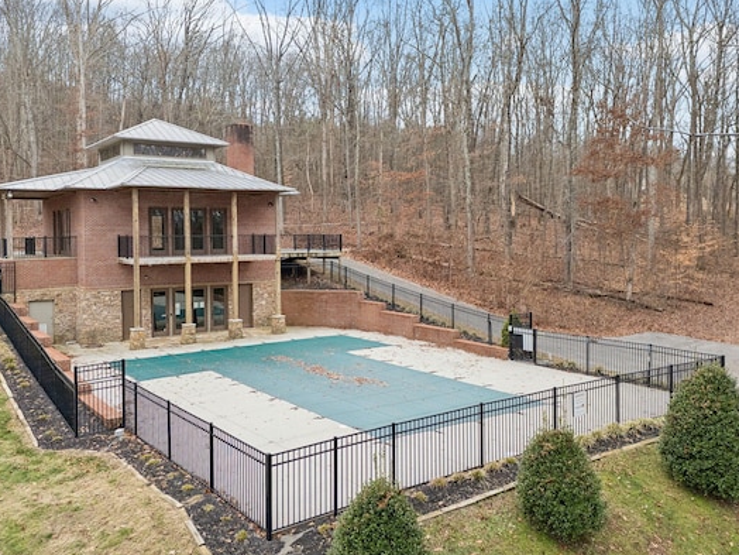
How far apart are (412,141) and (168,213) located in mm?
19992

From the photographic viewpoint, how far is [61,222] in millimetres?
22068

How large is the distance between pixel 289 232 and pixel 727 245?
82.9 ft

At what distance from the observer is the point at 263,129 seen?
46.9 m

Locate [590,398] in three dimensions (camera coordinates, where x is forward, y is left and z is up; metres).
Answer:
(13.09, -4.75, -2.61)

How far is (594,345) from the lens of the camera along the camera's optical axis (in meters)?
19.3

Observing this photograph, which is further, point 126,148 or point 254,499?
point 126,148

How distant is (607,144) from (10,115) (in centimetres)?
3432

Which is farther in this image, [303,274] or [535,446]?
[303,274]

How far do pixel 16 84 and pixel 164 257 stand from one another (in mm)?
24860

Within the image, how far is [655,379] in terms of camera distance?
15.0 metres

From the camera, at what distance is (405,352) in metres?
19.8

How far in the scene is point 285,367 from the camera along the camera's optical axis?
17.2 meters

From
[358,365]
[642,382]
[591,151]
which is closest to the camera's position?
[642,382]

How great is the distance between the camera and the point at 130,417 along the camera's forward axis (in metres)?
11.5

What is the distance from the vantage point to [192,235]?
2166 cm

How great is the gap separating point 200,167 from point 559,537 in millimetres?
18618

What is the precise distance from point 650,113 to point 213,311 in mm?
24006

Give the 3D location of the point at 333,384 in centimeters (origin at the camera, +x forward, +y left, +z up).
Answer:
(1536, 91, -271)

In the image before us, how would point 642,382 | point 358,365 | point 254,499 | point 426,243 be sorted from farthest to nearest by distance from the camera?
1. point 426,243
2. point 358,365
3. point 642,382
4. point 254,499

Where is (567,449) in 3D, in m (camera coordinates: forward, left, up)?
(7.87, -2.57, -2.23)

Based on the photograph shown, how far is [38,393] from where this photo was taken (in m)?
12.4

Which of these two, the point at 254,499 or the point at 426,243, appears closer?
the point at 254,499
